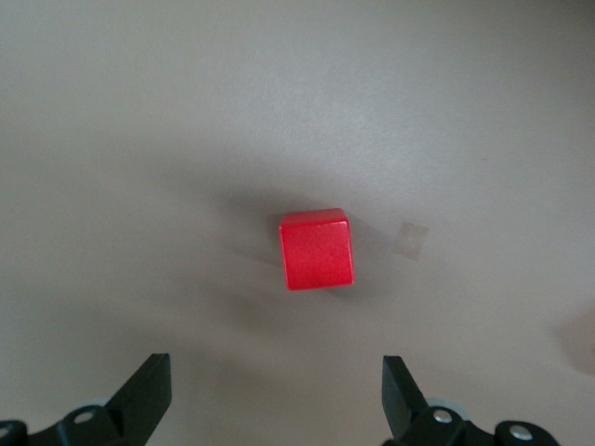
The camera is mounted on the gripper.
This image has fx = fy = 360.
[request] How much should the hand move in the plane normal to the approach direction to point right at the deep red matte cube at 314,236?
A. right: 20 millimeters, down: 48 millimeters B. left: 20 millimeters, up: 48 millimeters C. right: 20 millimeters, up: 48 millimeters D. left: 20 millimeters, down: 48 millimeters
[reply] C
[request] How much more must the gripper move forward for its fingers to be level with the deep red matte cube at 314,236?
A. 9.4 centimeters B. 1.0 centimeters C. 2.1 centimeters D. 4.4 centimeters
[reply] A
